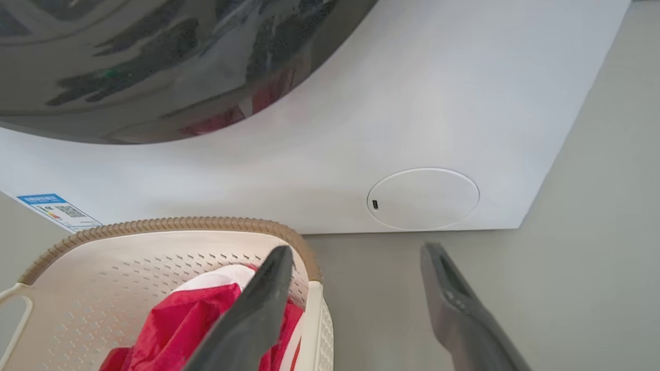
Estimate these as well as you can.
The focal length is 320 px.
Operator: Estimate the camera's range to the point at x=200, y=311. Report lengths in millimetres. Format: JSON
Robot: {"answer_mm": 294}
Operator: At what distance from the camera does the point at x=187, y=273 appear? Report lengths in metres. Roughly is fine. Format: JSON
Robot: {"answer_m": 0.33}
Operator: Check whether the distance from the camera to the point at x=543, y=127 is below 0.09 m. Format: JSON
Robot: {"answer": false}
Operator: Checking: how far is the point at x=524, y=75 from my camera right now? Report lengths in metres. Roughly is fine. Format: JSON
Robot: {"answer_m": 0.18}
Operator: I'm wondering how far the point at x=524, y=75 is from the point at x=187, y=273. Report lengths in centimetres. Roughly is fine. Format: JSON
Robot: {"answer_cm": 33}
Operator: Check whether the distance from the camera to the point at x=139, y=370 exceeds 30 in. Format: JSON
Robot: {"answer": false}
